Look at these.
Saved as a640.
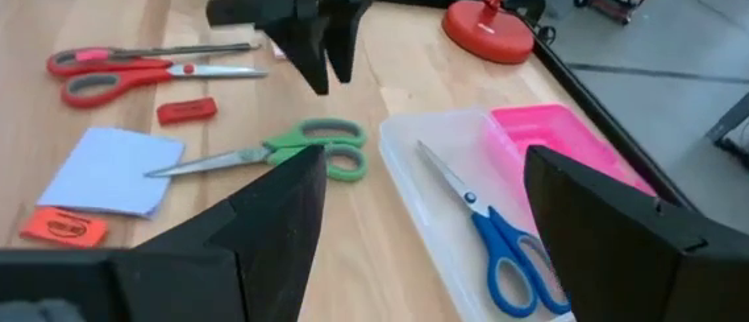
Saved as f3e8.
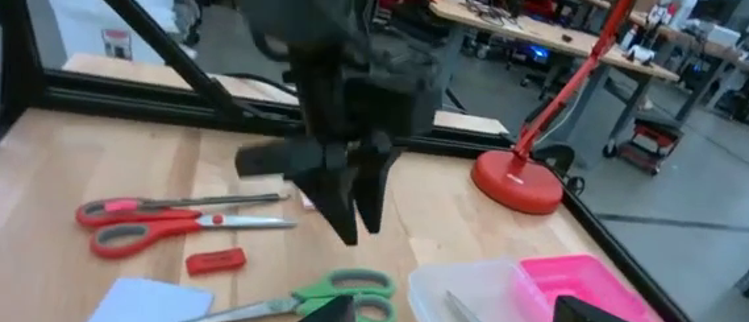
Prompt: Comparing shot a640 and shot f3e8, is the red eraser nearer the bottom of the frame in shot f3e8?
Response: yes

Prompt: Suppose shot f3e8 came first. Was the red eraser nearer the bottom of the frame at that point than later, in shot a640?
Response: yes

